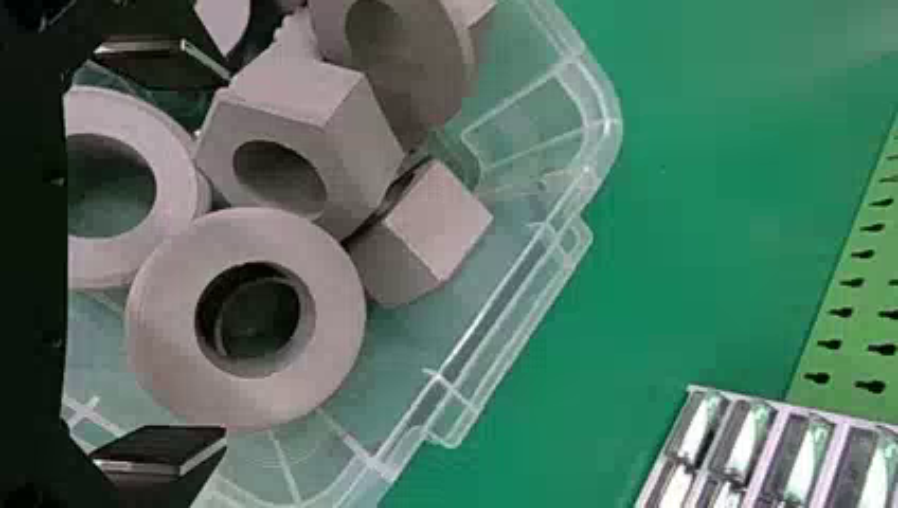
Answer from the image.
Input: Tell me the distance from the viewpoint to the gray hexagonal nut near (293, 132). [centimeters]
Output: ~20.2 centimetres.
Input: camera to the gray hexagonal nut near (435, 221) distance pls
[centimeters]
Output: ~25.5 centimetres.
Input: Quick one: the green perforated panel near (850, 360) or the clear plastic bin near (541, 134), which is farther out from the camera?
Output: The green perforated panel.
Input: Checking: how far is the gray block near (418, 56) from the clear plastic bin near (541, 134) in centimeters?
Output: ~10.1 centimetres.
